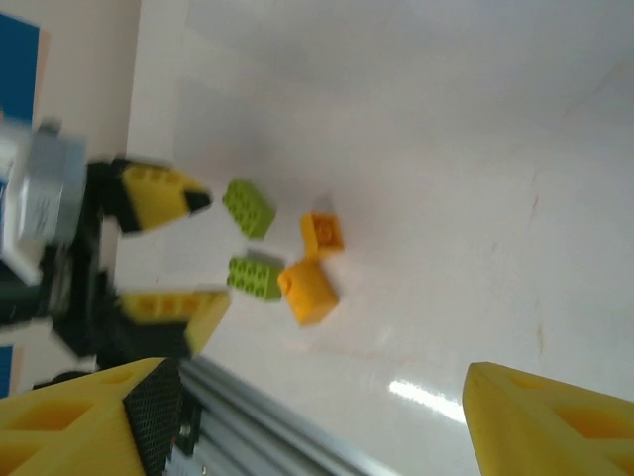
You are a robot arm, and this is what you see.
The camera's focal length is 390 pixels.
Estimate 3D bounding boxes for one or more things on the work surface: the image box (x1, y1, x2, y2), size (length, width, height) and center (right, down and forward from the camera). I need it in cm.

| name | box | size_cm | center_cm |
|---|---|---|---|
| orange toy block | [301, 212, 344, 260] | [3.5, 1.6, 3.0] | [0.5, -0.1, 31.3] |
| orange toy block | [278, 259, 339, 326] | [4.9, 2.6, 3.3] | [-0.5, 4.2, 31.8] |

